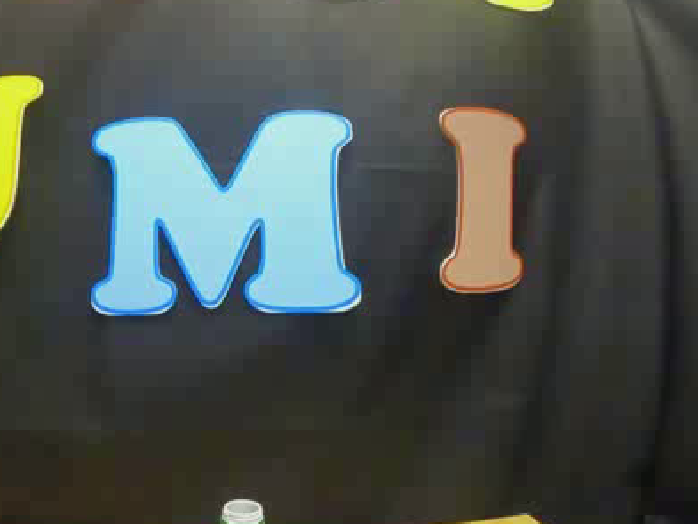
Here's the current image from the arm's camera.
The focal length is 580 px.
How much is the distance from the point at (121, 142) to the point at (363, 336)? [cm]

About 45 cm

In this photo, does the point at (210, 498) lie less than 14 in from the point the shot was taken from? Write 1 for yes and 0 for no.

0

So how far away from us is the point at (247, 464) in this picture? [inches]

About 29 in

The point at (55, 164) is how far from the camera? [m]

About 0.72 m

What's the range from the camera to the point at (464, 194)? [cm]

About 85 cm

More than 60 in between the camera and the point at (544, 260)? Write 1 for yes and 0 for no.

0

